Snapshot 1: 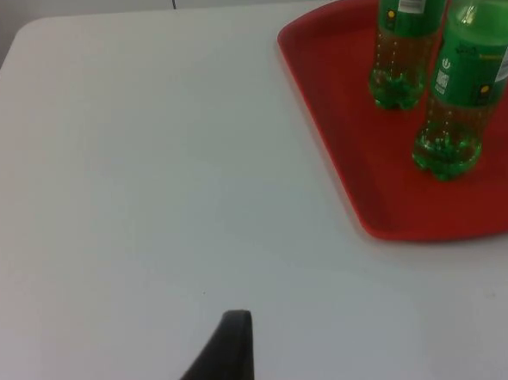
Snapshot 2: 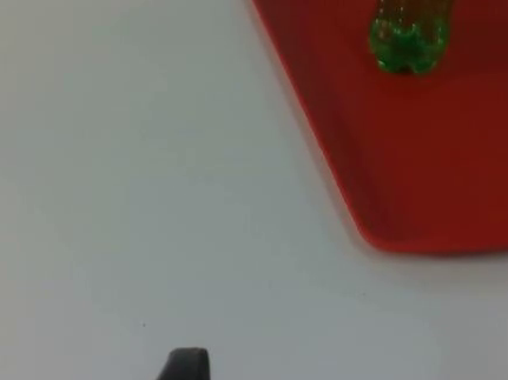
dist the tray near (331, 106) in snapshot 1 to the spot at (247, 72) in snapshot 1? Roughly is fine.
About 5 inches
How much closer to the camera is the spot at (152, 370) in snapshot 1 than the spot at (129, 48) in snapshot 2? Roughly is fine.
9 inches
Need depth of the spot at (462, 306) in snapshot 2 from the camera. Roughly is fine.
About 18 inches
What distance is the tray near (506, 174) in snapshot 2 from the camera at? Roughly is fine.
About 21 inches
